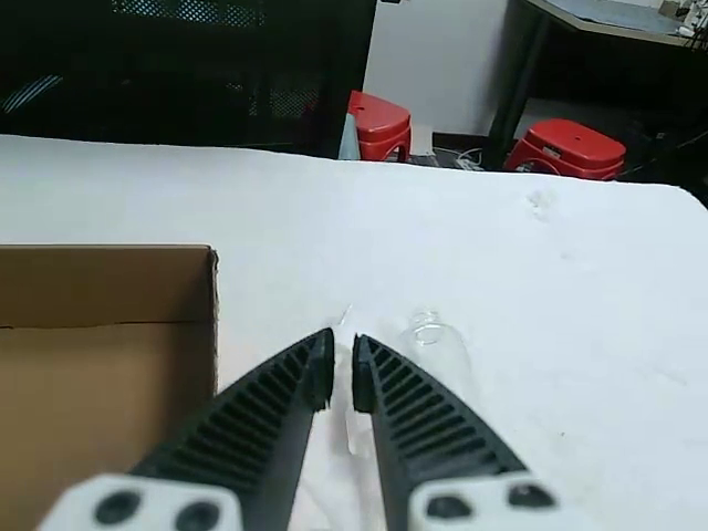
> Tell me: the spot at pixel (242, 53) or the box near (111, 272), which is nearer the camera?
The box near (111, 272)
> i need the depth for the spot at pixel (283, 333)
28.6 centimeters
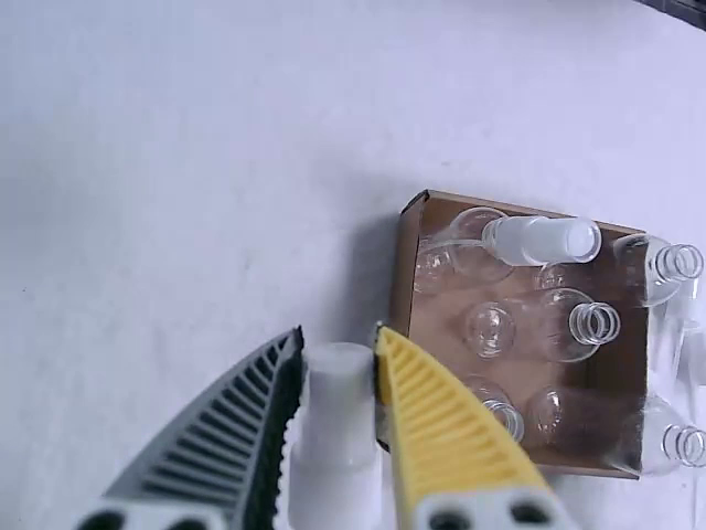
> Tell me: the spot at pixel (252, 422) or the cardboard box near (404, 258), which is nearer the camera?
The spot at pixel (252, 422)
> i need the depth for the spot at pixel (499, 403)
33.2 centimeters
